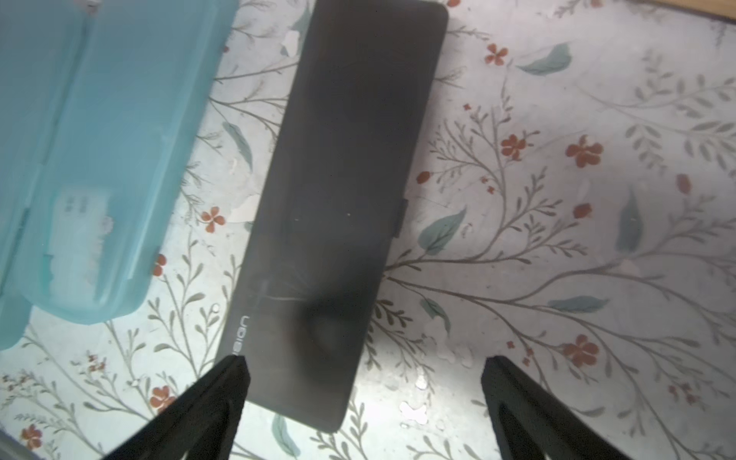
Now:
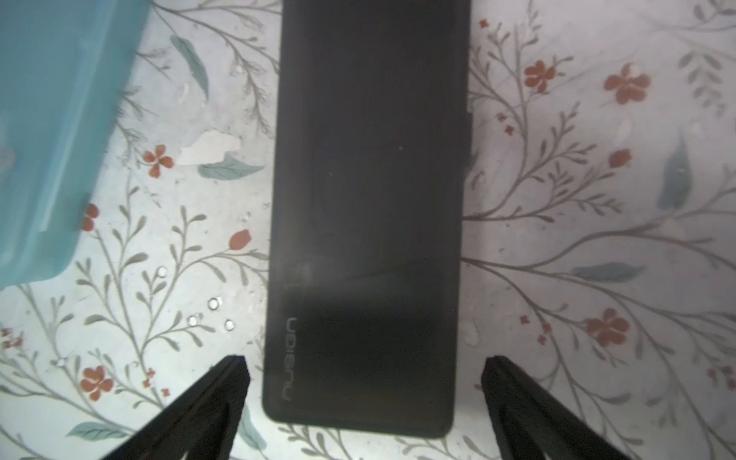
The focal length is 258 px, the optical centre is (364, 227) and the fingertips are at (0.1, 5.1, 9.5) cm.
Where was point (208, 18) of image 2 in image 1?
[251, 108]
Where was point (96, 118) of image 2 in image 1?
[168, 188]
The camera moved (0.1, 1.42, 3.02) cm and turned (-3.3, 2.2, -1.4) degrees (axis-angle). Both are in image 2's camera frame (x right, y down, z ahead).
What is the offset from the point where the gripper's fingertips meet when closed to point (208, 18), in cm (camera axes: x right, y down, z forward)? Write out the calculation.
In image 1: (251, 108)
Lens distortion: small
Corrected for the turn = (251, 108) rotated by (3.3, -2.2, 1.4) degrees = (239, 84)
Disparity in y = 84 - 18 = 66 px
Pixels from centre = 84 - 227 = -143 px
Depth = (focal length · move down - pixels from centre · move ahead) / disparity = (258 · 1.42 - (-143) · 3.02) / 66 = (366.36 - (-431.86)) / 66 = 798.22 / 66 = 12.1 cm
Right of the camera ≈ -7.3 cm
Down from the camera ≈ -9.2 cm
From the fingertips = (right, down, depth) - fingertips = (-7.3, -9.2, 12.1) - (0.1, 5.1, 9.5) = (-7.4, -14.3, 2.6) cm
Would closing now pinch that exact spot? no
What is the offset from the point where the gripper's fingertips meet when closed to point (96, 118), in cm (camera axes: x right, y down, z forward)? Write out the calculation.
In image 1: (168, 188)
Lens distortion: small
Corrected for the turn = (168, 188) rotated by (3.3, -2.2, 1.4) degrees = (151, 166)
Disparity in x = 151 - 96 = 55 px
Pixels from centre = 151 - 364 = -213 px
Depth = (focal length · move right - pixels from centre · move ahead) / disparity = (258 · 0.1 - (-213) · 3.02) / 55 = (25.8 - (-643.26)) / 55 = 669.06 / 55 = 12.2 cm
Right of the camera ≈ -12.7 cm
Down from the camera ≈ -4.8 cm
From the fingertips = (right, down, depth) - fingertips = (-12.7, -4.8, 12.2) - (0.1, 5.1, 9.5) = (-12.8, -9.9, 2.7) cm
Would closing now pinch that exact spot? no
